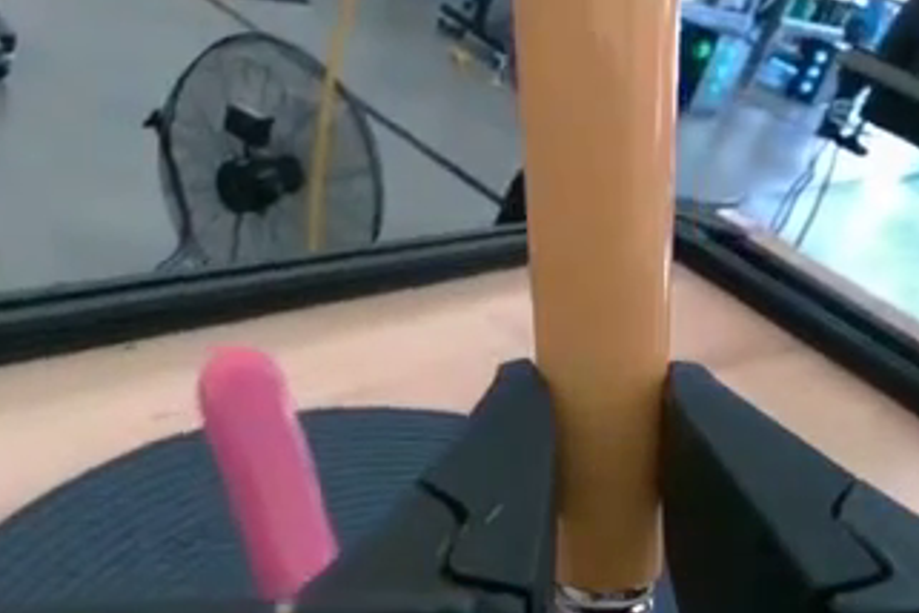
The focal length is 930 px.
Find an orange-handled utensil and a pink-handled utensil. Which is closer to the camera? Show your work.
Orange-handled utensil: pixel (599, 138), depth ≈ 8.3 cm
Pink-handled utensil: pixel (264, 462), depth ≈ 16.4 cm
Compare the depths: 8.3 < 16.4
Closer: orange-handled utensil
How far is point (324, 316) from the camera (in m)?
0.43
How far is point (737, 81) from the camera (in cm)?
527.3
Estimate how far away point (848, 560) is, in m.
0.06
